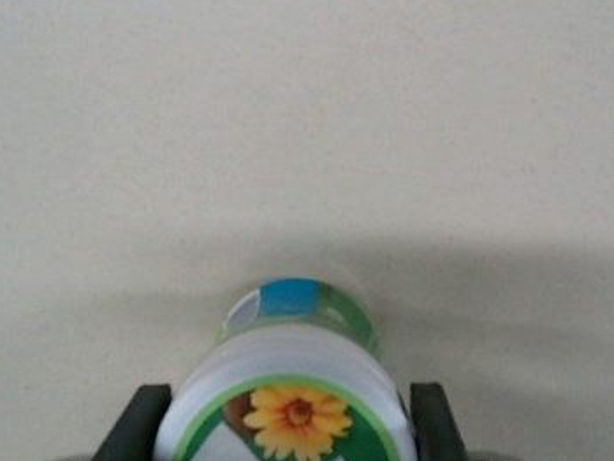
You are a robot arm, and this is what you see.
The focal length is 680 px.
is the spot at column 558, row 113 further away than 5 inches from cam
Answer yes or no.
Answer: yes
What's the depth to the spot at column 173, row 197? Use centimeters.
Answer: Roughly 21.7 centimeters from the viewpoint.
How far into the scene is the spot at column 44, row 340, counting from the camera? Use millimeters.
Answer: Its depth is about 226 millimeters.
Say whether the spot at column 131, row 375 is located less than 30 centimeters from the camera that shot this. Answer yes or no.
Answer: yes
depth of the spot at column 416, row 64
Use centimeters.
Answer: Roughly 20.7 centimeters.
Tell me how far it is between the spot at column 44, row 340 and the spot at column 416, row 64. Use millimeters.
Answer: About 148 millimeters.
